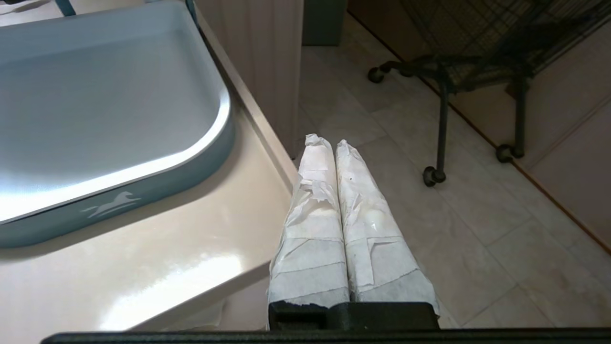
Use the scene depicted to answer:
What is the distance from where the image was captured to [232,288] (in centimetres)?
33.8

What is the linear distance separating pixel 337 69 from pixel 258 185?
5.537 ft

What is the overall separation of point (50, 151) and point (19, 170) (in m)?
0.04

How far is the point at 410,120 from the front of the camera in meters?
1.73

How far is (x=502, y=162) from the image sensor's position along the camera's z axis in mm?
1607

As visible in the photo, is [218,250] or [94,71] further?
[94,71]

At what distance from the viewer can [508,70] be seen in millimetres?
1294

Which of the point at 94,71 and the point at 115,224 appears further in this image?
the point at 94,71

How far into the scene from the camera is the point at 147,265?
0.33 metres

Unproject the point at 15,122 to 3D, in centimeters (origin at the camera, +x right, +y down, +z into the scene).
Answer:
(-39.5, -6.9, 41.7)

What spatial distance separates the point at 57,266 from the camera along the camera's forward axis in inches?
12.52

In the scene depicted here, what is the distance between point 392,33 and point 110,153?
1.96 meters

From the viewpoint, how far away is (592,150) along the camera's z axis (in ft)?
4.22

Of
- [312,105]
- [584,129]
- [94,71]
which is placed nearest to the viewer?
[94,71]

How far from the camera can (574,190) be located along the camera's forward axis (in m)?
1.41

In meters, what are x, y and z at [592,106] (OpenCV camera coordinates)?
(1.133, -0.265, 1.226)

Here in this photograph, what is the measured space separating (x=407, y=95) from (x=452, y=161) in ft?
1.62

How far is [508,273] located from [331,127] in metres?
1.04

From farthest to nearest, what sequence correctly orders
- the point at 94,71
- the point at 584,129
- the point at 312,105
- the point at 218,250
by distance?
1. the point at 312,105
2. the point at 584,129
3. the point at 94,71
4. the point at 218,250

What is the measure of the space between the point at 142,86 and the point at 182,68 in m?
0.07

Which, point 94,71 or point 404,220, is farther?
point 404,220

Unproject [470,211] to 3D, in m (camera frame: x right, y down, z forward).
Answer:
(0.765, 0.178, 1.450)

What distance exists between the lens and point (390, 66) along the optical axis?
5.524 feet
